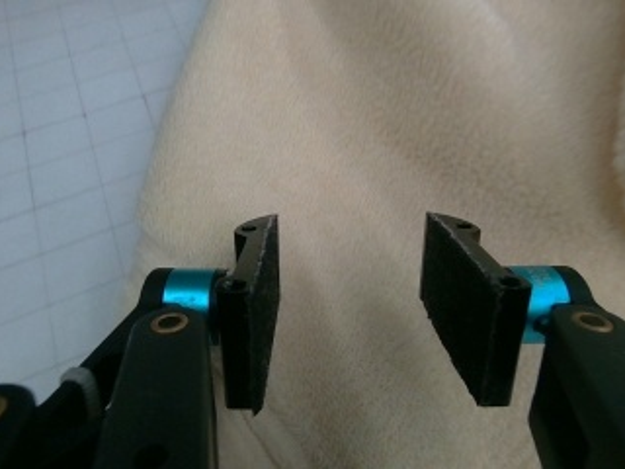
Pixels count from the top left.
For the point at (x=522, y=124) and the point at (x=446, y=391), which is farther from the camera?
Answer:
the point at (x=522, y=124)
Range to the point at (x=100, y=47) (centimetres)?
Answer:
18.7 cm
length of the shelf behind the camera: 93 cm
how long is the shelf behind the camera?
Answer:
93 cm
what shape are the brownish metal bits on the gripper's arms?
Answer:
they're round rings with a hole in the middle.
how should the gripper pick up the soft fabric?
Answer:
pinch a raised fold between the jaws and lift it slowly so it doesn't slip out.
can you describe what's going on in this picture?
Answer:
a black two-jaw gripper with shiny blue parts is held open over a soft, cream-coloured fabric. part of a pale surface with grid lines shows on the left. nothing is between the jaws.
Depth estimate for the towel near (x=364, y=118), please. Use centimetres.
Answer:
15.5 cm
